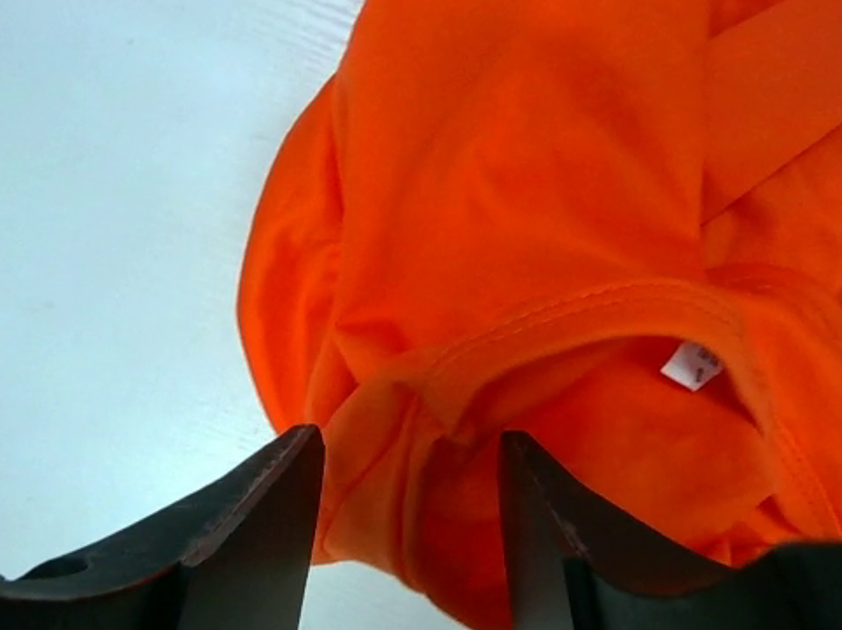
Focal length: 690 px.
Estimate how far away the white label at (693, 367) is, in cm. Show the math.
Actual size ≈ 1.1 cm
Opposite edges: (675, 354), (710, 380)
Apparent size = √((710 − 675)² + (380 − 354)²) = 44 px
Distance from the camera = focal length × actual size / apparent size = 690 × 1.1 / 44 = 17.3 cm
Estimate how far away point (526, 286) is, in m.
0.190
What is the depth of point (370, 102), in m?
0.183
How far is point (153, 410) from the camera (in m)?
0.263
